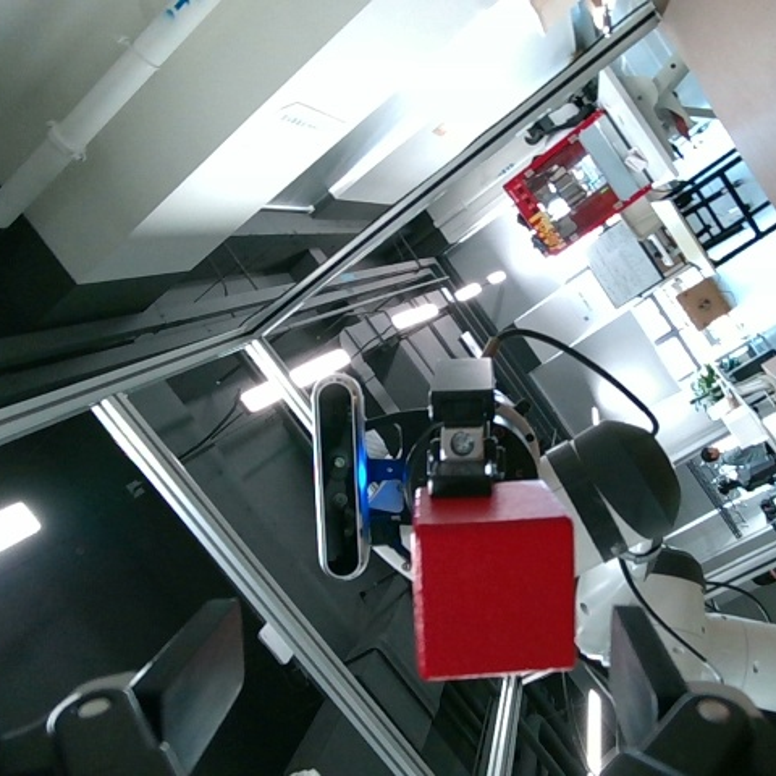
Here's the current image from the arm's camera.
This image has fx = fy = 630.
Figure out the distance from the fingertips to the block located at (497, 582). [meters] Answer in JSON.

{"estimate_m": 0.021}

